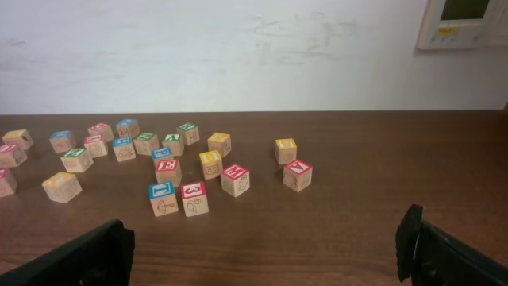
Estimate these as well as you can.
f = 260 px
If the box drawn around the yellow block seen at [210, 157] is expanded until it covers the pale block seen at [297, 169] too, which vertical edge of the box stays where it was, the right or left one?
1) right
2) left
2
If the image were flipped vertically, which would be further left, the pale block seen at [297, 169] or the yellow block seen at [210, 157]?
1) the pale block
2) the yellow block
2
